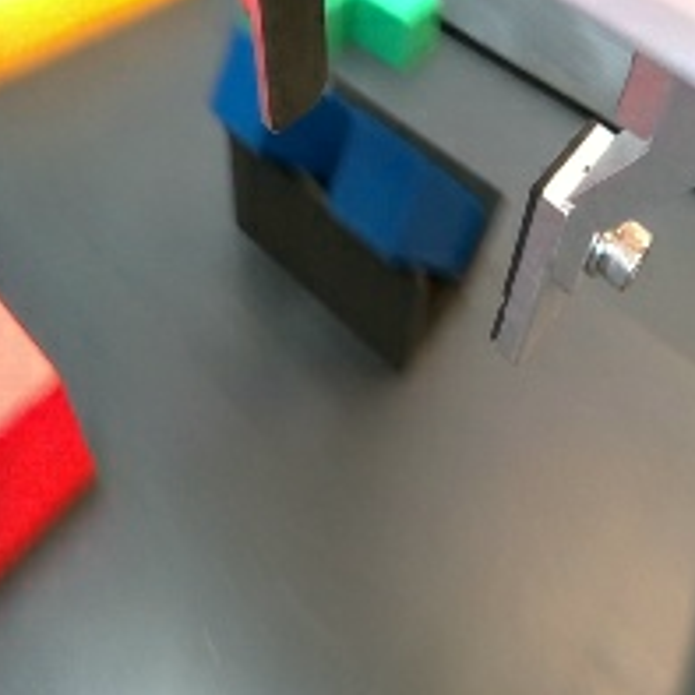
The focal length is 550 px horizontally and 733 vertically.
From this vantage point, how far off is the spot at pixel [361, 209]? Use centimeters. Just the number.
20.8
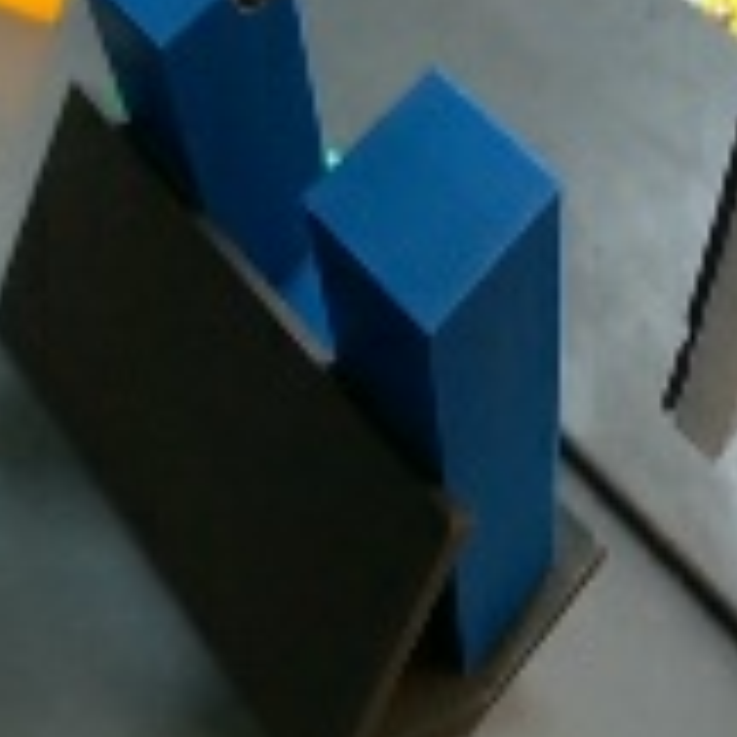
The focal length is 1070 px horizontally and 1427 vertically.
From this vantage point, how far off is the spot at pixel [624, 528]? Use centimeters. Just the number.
40.0
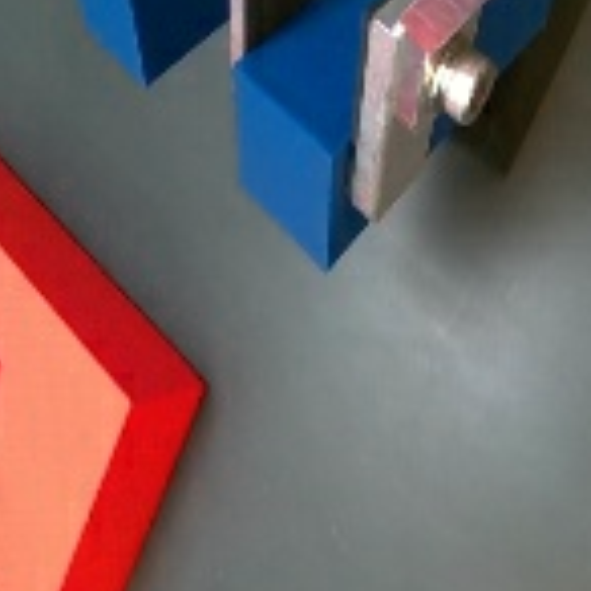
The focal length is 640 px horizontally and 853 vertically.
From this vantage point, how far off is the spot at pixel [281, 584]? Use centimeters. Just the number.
26.4
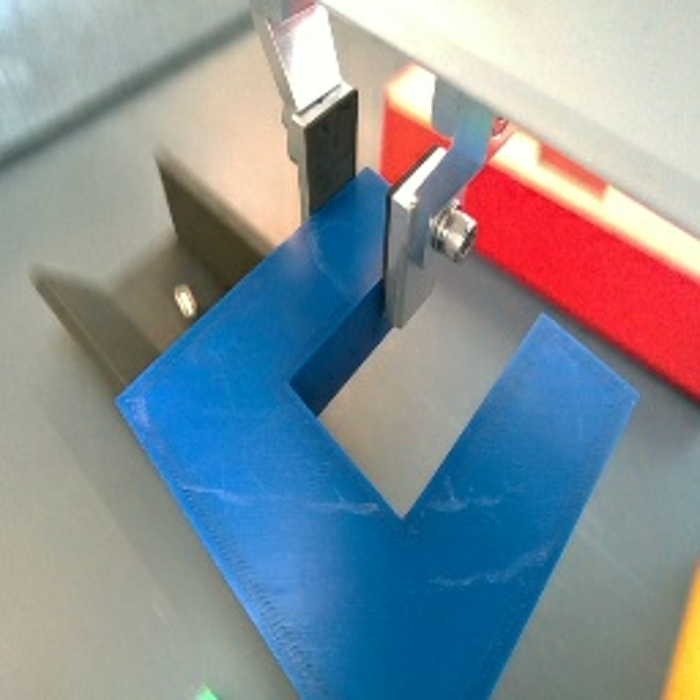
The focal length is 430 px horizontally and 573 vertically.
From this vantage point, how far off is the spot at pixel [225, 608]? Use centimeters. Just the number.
18.0
